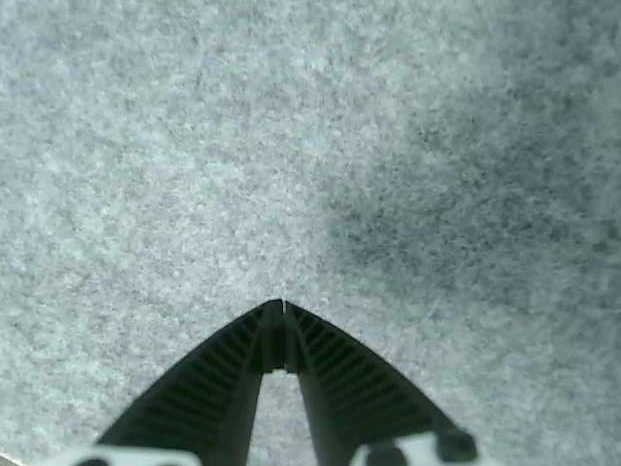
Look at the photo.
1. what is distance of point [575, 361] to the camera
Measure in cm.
15.4 cm
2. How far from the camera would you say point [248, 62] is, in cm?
14.3 cm
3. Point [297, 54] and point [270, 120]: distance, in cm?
2.2 cm
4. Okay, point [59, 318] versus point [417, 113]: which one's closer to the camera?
Point [417, 113]
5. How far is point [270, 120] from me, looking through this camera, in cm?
14.6 cm
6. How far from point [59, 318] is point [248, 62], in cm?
11.7 cm
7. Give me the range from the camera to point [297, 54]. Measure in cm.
14.1 cm
